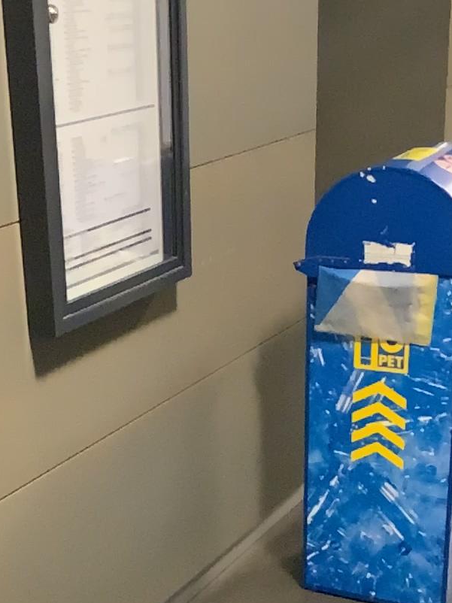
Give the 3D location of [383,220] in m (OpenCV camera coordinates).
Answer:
(0.35, -0.17, 2.73)

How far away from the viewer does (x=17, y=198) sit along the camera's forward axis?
219 centimetres

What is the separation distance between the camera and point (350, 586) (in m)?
2.97

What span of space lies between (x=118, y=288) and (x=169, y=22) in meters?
0.59

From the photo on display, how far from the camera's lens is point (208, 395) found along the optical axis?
295 centimetres

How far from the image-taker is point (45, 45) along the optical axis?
7.17 ft

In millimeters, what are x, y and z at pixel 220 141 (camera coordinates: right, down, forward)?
(-16, -369, 2865)

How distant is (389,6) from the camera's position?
4253mm

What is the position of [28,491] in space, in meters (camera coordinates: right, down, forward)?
(-0.39, 0.37, 2.32)

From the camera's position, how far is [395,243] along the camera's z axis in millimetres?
2731

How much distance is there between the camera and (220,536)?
310cm

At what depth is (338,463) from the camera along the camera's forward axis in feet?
9.53

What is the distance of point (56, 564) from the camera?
8.00ft
